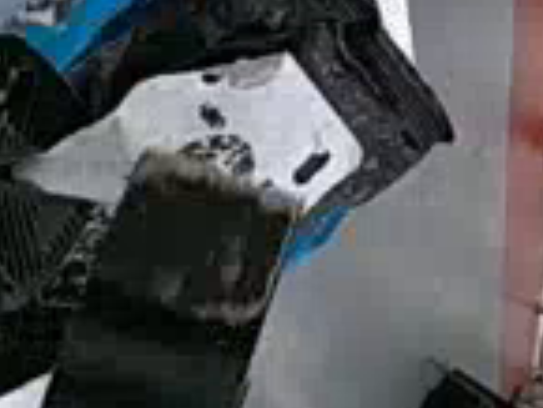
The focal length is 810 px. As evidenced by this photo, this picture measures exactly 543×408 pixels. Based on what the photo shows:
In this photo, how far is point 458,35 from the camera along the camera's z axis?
9.978 feet

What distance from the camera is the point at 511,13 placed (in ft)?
11.228

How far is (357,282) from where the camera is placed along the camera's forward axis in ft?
10.666

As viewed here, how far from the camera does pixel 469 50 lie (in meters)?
3.211

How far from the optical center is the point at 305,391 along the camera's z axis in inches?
128.51

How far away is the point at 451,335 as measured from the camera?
477.8 cm

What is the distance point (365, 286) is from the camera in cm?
334.2

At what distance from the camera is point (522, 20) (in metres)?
3.589
